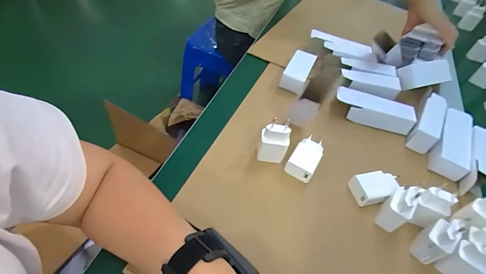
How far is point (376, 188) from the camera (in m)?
0.380
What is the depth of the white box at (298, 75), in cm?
53.1
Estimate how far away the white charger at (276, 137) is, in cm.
39.4
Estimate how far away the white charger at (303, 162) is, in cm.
41.4
